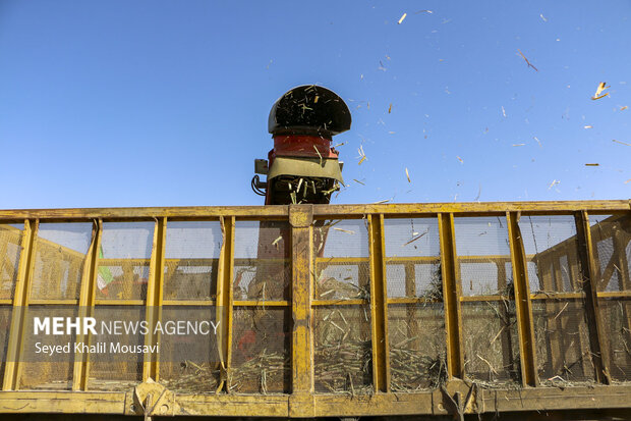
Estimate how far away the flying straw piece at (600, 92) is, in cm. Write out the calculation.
Edges: (605, 82), (595, 100)
Actual size ≈ 27.7 cm
Apparent size = √((605 − 595)² + (100 − 82)²) = 21 px
Focal length ≈ 450 px
Depth = focal length × actual size ÷ apparent size = 450 × 27.7 ÷ 21 = 593.6 cm
